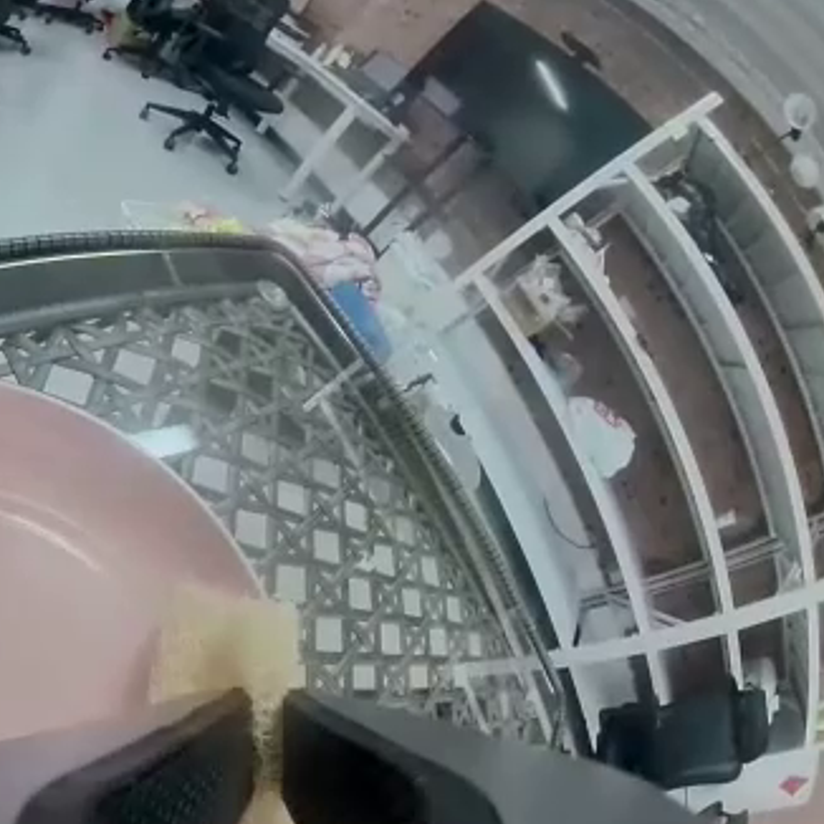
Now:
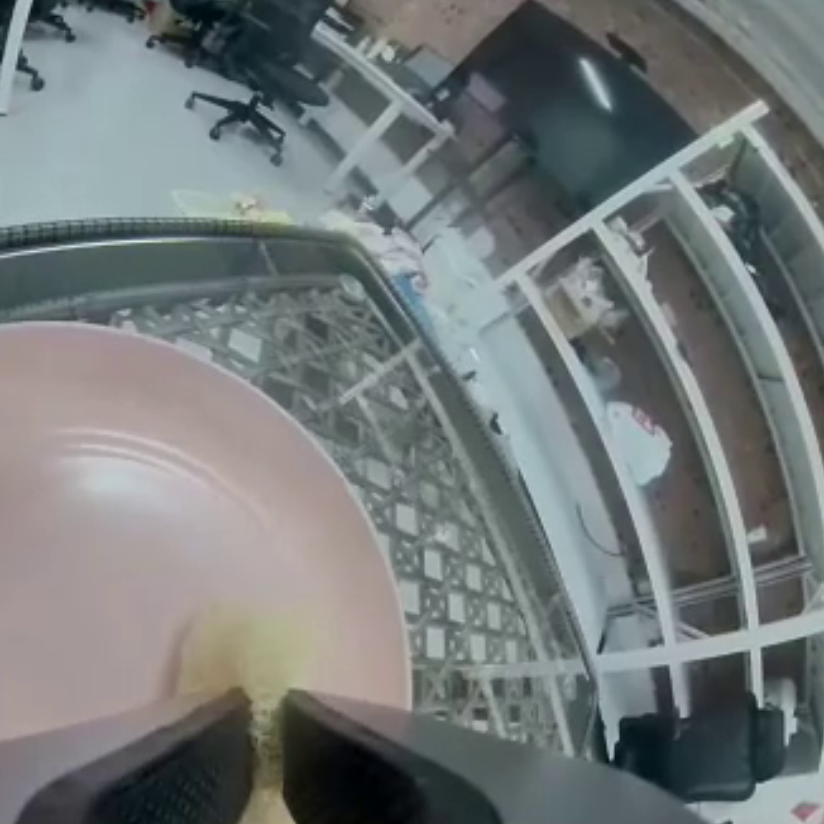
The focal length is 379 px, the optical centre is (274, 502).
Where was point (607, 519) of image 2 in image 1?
[575, 512]
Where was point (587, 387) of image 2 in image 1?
[548, 384]
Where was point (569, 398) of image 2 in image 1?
[531, 395]
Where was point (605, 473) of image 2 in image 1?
[570, 468]
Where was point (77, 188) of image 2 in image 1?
[25, 203]
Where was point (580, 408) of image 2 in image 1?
[541, 404]
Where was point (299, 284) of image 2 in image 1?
[207, 295]
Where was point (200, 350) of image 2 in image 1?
[83, 377]
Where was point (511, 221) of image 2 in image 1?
[468, 222]
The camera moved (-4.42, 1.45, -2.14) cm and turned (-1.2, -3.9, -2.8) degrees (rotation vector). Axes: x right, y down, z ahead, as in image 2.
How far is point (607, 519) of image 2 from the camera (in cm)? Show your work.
Match in image 1: (575, 512)
Lens distortion: too large to triangulate
Depth by eye ~ 182.7 cm
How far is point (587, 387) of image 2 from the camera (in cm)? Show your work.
Match in image 1: (548, 384)
Lens distortion: too large to triangulate
Depth by eye ~ 132.4 cm
